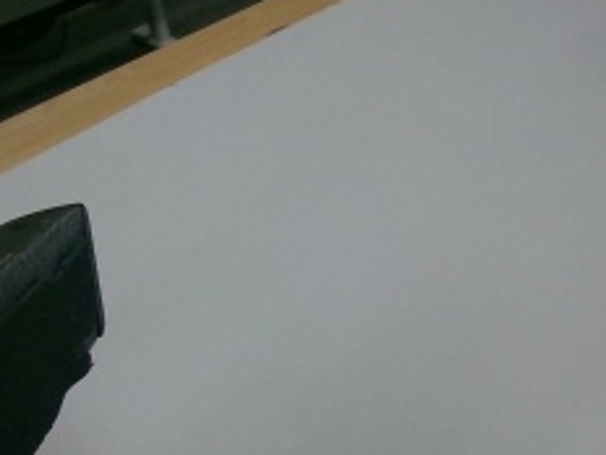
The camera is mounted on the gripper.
> Measure how far the spot at pixel (202, 166) and the spot at pixel (434, 333) are from each other. Give it in millimetres. Roughly is fine.
203
> In terms of distance to the camera, which is greater: the spot at pixel (523, 155) or the spot at pixel (434, 333)?
spot at pixel (523, 155)
> depth check: the spot at pixel (570, 160) beyond the spot at pixel (447, 370)?
Yes
> I need the actual distance from the spot at pixel (121, 30) to the spot at pixel (586, 158), not the on-screen one. Give it in millimetres. Roughly is fine.
2123
> is the spot at pixel (121, 30) behind the spot at pixel (202, 166) depth-wise
Yes
